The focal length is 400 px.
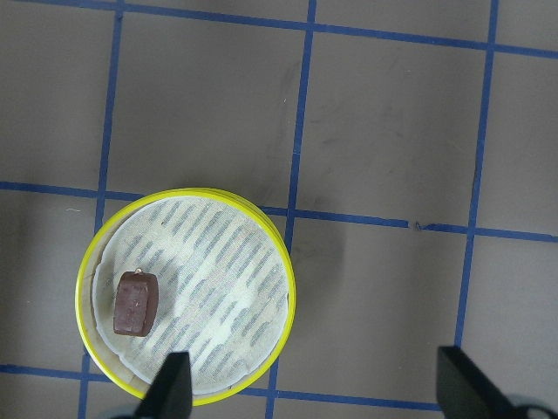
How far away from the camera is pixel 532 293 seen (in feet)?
1.75

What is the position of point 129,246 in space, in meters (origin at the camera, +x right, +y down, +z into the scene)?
(-0.167, 0.043, 0.434)

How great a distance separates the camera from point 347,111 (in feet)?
1.71

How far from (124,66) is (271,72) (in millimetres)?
187

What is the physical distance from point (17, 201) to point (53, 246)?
0.07 m

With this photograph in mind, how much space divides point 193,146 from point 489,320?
45.1cm

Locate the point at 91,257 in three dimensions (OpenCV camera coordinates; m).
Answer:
(-0.200, 0.052, 0.417)

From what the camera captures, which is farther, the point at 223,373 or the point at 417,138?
the point at 417,138

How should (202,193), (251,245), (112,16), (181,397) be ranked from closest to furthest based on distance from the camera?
1. (181,397)
2. (202,193)
3. (251,245)
4. (112,16)

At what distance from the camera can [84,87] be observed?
0.51 metres

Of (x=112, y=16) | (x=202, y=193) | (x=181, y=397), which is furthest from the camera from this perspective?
(x=112, y=16)

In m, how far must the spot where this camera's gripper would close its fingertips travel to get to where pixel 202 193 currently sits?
0.27

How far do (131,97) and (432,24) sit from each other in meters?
0.40

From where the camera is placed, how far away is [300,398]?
1.749 feet

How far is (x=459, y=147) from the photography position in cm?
52.5

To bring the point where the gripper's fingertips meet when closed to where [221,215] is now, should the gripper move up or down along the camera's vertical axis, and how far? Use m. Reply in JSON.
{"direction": "up", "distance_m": 0.051}

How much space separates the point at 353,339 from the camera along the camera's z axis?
532 millimetres

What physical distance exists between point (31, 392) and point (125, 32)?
482 mm

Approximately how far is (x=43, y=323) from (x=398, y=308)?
1.521ft

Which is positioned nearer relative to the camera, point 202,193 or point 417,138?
point 202,193

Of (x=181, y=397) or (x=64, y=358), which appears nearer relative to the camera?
(x=181, y=397)

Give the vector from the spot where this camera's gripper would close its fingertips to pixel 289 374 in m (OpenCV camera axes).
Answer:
(-0.003, 0.161, 0.372)

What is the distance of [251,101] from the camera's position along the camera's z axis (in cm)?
51.7

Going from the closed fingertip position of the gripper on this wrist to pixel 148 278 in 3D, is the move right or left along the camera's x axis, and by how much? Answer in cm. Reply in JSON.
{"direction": "left", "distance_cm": 15.0}

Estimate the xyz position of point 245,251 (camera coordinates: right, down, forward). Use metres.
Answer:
(-0.042, 0.049, 0.437)

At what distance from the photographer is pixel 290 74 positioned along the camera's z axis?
0.52m

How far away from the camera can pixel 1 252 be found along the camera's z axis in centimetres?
51.6
